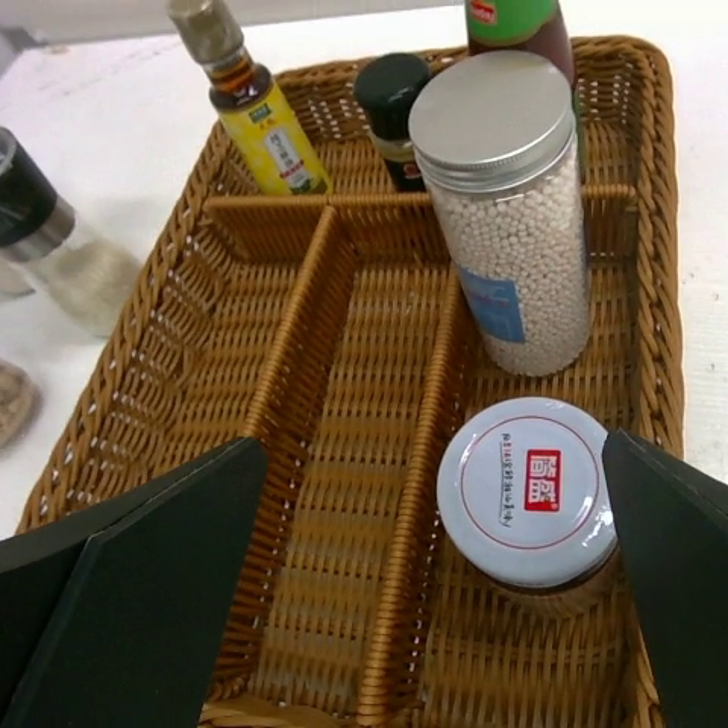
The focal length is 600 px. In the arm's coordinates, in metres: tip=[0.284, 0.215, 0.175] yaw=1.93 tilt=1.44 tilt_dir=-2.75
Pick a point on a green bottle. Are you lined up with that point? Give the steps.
Green bottle: at (517, 21)
Where the gripper would land if lowered vertically: (473, 512)
Offset right in the picture ~ 0.034 m
Offset up in the picture ~ 0.196 m
Picture right, in the arm's axes = (cos(yaw), sin(yaw)) = (cos(1.93), sin(1.93)) = (-0.352, 0.936)
Picture up, in the arm's axes = (-sin(yaw), cos(yaw)) = (-0.936, -0.352)
Move = offset right * picture right + offset up * picture up = 0.034 * (-0.352, 0.936) + 0.196 * (-0.936, -0.352) = (-0.195, -0.037) m
Target = tip + move = (0.284, 0.215) + (-0.195, -0.037) = (0.089, 0.178) m
Length of the move = sqrt((-0.195)**2 + (-0.037)**2) = 0.198 m
Lined up (within 0.02 m)? 0.198 >= 0.02, so no
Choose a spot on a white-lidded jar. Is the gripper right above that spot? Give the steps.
White-lidded jar: at (530, 489)
Where the gripper would land if lowered vertically: (473, 512)
Offset right in the picture ~ 0.018 m
Offset up in the picture ~ 0.006 m
Picture right, in the arm's axes = (cos(yaw), sin(yaw)) = (cos(1.93), sin(1.93)) = (-0.352, 0.936)
Picture up, in the arm's axes = (-sin(yaw), cos(yaw)) = (-0.936, -0.352)
Move = offset right * picture right + offset up * picture up = 0.018 * (-0.352, 0.936) + 0.006 * (-0.936, -0.352) = (-0.012, 0.015) m
Target = tip + move = (0.284, 0.215) + (-0.012, 0.015) = (0.272, 0.230) m
Length of the move = sqrt((-0.012)**2 + 0.015**2) = 0.019 m
Lined up (within 0.02 m)? 0.019 < 0.02, so yes
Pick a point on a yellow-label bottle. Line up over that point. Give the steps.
Yellow-label bottle: at (252, 99)
Where the gripper would land if lowered vertically: (473, 512)
Offset right in the picture ~ -0.113 m
Offset up in the picture ~ 0.235 m
Picture right, in the arm's axes = (cos(yaw), sin(yaw)) = (cos(1.93), sin(1.93)) = (-0.352, 0.936)
Picture up, in the arm's axes = (-sin(yaw), cos(yaw)) = (-0.936, -0.352)
Move = offset right * picture right + offset up * picture up = -0.113 * (-0.352, 0.936) + 0.235 * (-0.936, -0.352) = (-0.180, -0.188) m
Target = tip + move = (0.284, 0.215) + (-0.180, -0.188) = (0.104, 0.027) m
Length of the move = sqrt((-0.180)**2 + (-0.188)**2) = 0.260 m
Already lined up (within 0.02 m)? 0.260 >= 0.02, so no
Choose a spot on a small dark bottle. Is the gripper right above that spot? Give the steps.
Small dark bottle: at (396, 99)
Where the gripper would land if lowered vertically: (473, 512)
Offset right in the picture ~ -0.029 m
Offset up in the picture ~ 0.204 m
Picture right, in the arm's axes = (cos(yaw), sin(yaw)) = (cos(1.93), sin(1.93)) = (-0.352, 0.936)
Picture up, in the arm's axes = (-sin(yaw), cos(yaw)) = (-0.936, -0.352)
Move = offset right * picture right + offset up * picture up = -0.029 * (-0.352, 0.936) + 0.204 * (-0.936, -0.352) = (-0.181, -0.099) m
Target = tip + move = (0.284, 0.215) + (-0.181, -0.099) = (0.103, 0.116) m
Length of the move = sqrt((-0.181)**2 + (-0.099)**2) = 0.206 m
Lined up (within 0.02 m)? 0.206 >= 0.02, so no
